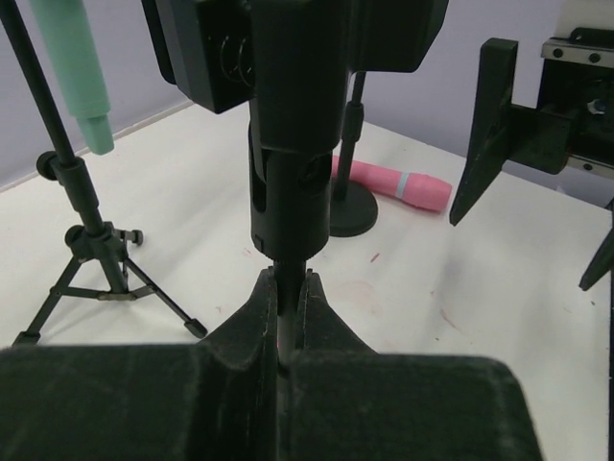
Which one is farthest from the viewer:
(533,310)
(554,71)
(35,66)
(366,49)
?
(533,310)

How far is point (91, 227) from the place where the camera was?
29.7 centimetres

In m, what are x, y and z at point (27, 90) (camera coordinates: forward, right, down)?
(0.482, -0.366, -0.187)

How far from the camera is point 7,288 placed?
1.235ft

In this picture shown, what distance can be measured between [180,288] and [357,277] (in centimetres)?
19.3

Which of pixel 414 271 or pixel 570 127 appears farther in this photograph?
pixel 414 271

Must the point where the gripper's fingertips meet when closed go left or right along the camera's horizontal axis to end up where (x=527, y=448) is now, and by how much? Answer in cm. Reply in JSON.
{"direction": "right", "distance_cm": 2.3}

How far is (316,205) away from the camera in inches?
4.10

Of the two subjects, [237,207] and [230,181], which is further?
[230,181]

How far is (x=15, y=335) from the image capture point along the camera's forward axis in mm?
341

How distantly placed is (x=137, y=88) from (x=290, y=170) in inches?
25.08

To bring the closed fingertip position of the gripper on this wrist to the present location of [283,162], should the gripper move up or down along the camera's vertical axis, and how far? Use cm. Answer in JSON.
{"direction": "up", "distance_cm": 3.7}

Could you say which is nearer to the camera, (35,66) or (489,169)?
(35,66)

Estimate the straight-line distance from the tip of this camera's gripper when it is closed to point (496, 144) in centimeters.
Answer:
20.3

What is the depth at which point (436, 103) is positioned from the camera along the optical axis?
2.164 ft

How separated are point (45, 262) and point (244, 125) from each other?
0.38 metres

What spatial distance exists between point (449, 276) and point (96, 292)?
37.6 cm

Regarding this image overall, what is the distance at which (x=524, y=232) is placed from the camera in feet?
1.68

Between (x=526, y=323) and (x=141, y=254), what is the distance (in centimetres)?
43.2

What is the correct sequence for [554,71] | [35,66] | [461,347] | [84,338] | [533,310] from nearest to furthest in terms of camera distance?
[35,66], [554,71], [84,338], [461,347], [533,310]

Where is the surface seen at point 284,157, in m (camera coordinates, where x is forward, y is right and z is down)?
(0.092, -0.006, -0.019)

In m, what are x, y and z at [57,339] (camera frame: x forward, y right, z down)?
(0.342, -0.233, 0.096)

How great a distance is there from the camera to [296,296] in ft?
0.40

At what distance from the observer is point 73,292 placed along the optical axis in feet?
1.08

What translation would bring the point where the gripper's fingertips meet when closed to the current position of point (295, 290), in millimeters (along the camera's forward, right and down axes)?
(-27, 2, -1)

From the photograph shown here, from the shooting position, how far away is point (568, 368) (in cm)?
36.8

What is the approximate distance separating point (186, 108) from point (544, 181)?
0.65m
